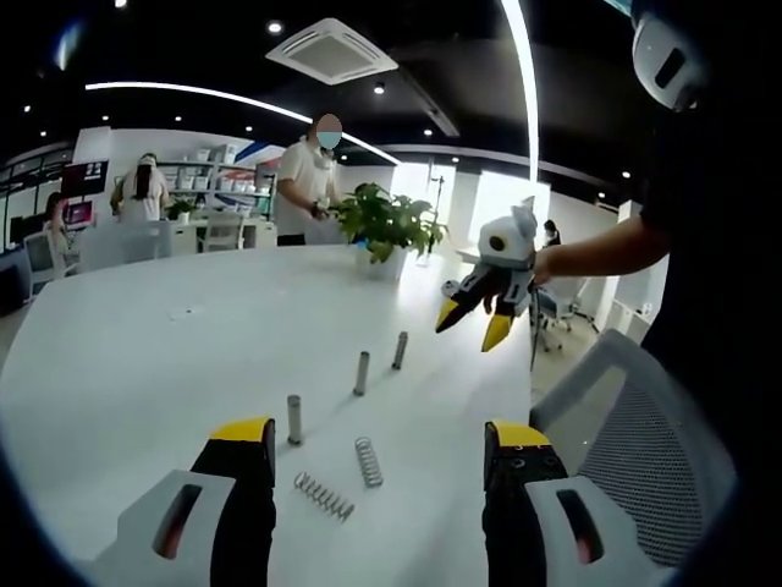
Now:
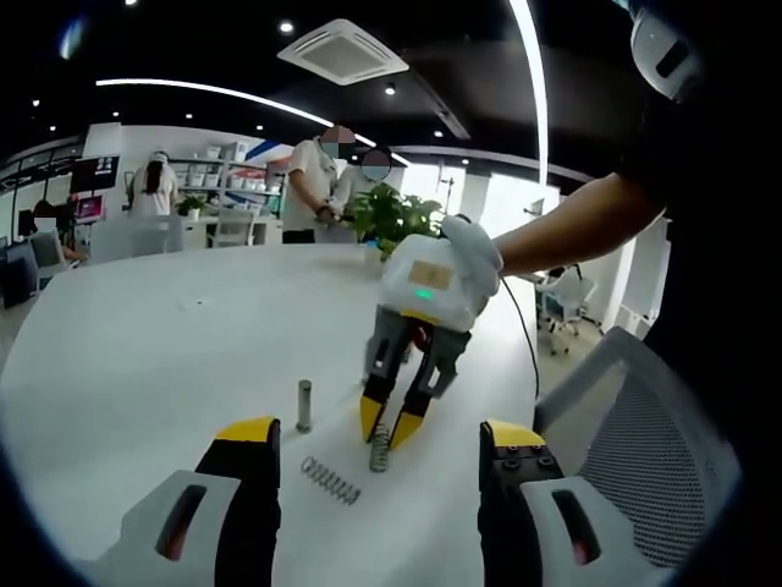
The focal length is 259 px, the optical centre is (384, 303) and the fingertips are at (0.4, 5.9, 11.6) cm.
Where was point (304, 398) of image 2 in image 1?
[294, 413]
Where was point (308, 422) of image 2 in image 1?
[299, 436]
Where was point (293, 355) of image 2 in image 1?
[285, 366]
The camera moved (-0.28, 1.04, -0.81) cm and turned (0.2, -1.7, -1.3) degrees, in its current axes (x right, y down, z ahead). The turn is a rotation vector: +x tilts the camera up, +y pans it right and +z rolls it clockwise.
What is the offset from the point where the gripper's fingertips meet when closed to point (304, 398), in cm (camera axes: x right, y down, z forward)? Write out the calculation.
Same point in image 1: (294, 413)
Lens distortion: too large to triangulate
Depth ≈ 20.7 cm
Right of the camera ≈ -7.0 cm
Down from the camera ≈ 8.2 cm
From the fingertips = (right, down, depth) - fingertips = (-7.0, 8.2, 20.7) - (0.4, 5.9, 11.6) = (-7.4, 2.3, 9.1) cm
Is that point where the fingertips would close? no
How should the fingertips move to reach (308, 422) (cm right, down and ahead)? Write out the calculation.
Same point in image 1: (299, 436)
Lens distortion: too large to triangulate
Depth ≈ 22.1 cm
Right of the camera ≈ -7.3 cm
Down from the camera ≈ 11.3 cm
From the fingertips = (right, down, depth) - fingertips = (-7.3, 11.3, 22.1) - (0.4, 5.9, 11.6) = (-7.7, 5.4, 10.5) cm
Is that point where the fingertips would close? no
